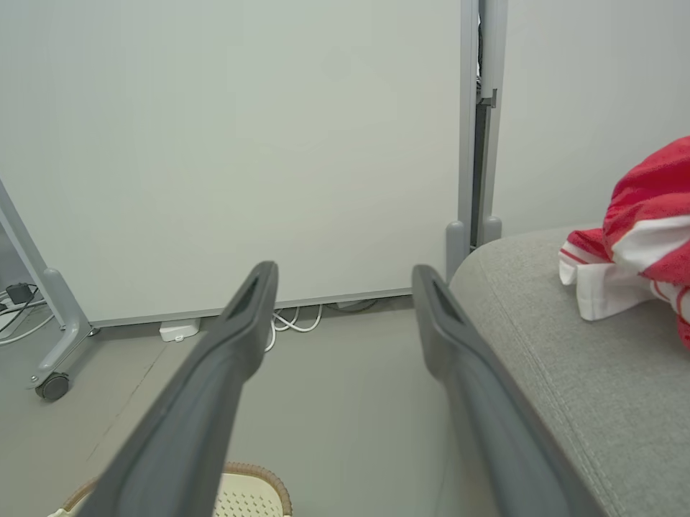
Question: For the point at (152, 230) and the seat at (609, 402), whose distance to the camera is larger?
Answer: The point at (152, 230).

Question: For the point at (123, 153) and the point at (543, 248), whose distance to the camera is larger?
Answer: The point at (123, 153).

Question: For the point at (534, 323) and the point at (274, 161), whose distance to the camera is larger?
Answer: The point at (274, 161).

